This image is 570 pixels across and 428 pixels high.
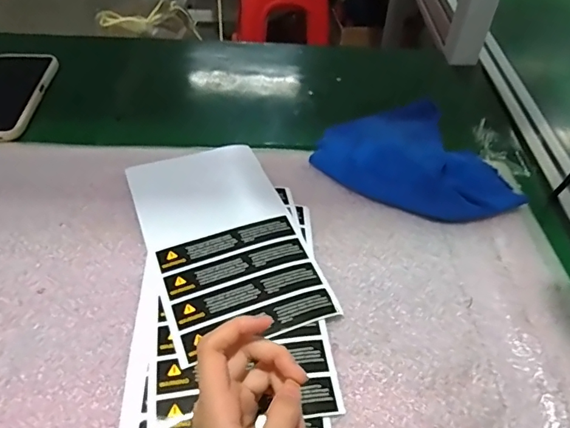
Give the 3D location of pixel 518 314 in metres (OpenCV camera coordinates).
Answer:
(0.187, 0.080, 0.381)

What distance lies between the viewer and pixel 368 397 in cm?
32.9

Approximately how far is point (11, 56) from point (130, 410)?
513mm

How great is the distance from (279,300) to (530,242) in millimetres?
244

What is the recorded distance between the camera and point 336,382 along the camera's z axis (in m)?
0.336

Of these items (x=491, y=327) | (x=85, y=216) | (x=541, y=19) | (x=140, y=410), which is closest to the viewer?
(x=140, y=410)

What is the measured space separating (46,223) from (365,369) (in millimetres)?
303

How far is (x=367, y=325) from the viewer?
371 millimetres

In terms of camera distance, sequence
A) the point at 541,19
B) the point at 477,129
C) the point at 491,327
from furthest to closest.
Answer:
1. the point at 541,19
2. the point at 477,129
3. the point at 491,327

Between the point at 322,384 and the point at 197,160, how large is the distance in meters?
0.258

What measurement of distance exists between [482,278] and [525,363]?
78 millimetres

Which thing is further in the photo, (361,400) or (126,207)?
(126,207)

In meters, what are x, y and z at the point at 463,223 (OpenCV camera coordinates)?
(0.169, 0.009, 0.450)

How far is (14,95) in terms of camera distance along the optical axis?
59.4 cm

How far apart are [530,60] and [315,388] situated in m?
1.828

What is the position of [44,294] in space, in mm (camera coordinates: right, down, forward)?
(-193, 65, 381)

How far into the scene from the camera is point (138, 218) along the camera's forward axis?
1.425 feet

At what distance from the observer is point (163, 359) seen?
13.31 inches

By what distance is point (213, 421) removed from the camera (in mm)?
254

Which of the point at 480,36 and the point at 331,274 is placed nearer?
the point at 331,274

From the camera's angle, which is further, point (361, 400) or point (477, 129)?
point (477, 129)

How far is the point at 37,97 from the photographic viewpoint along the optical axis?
1.881 ft

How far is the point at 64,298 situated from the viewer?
0.380 metres
